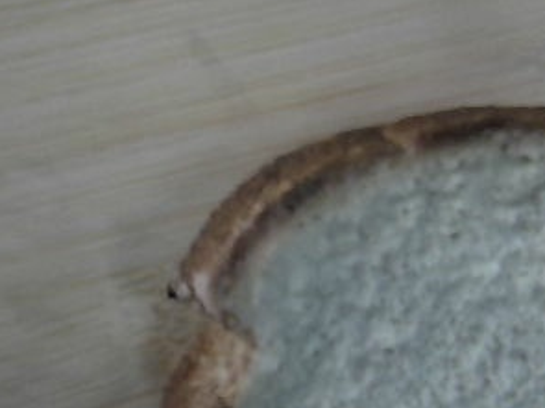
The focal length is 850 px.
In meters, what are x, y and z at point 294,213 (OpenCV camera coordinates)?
(0.003, 0.001, 0.119)

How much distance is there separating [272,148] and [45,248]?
37 millimetres

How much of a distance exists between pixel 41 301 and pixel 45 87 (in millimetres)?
31

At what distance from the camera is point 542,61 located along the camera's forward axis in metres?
0.144

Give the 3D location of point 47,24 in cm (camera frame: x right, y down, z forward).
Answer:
(-3.1, -2.5, 12.0)

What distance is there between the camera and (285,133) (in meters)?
0.133

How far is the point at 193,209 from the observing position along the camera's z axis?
130 mm

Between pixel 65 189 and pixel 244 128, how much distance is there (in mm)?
28

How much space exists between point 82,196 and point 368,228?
4.2 centimetres

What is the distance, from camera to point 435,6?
0.449 feet

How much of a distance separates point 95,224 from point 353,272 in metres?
0.039

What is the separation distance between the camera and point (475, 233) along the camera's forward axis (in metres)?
0.125

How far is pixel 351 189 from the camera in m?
0.120

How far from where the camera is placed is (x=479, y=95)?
0.464ft

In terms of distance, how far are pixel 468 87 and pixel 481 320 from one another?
0.038 metres

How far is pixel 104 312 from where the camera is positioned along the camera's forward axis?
12.8cm

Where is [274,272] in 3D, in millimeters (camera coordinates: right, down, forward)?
(0, 10, 118)

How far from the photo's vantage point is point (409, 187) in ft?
0.399
